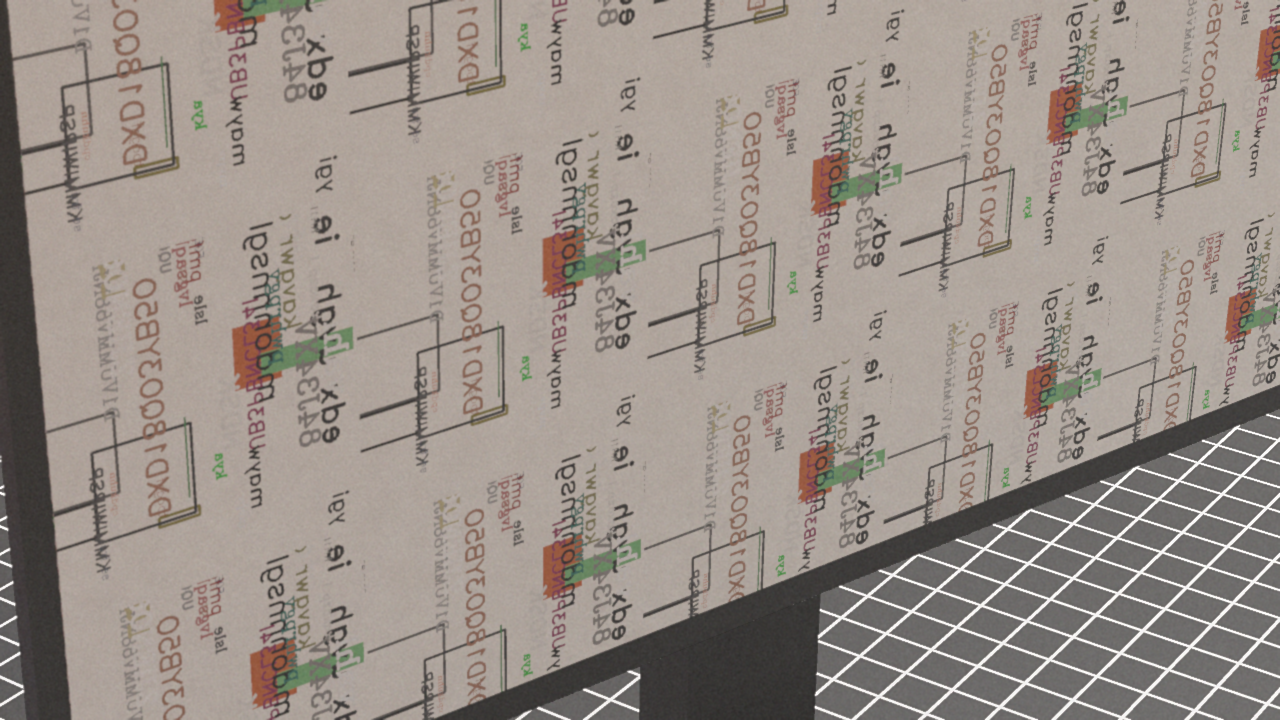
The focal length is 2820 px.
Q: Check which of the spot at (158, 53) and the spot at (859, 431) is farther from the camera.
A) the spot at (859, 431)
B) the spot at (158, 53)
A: A
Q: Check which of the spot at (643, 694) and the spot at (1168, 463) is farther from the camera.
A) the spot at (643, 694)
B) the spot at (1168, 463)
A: B
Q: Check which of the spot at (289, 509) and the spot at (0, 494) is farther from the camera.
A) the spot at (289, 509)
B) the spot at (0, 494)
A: B
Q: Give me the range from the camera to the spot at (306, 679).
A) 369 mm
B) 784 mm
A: B
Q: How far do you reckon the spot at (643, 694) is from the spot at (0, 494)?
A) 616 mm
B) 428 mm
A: B
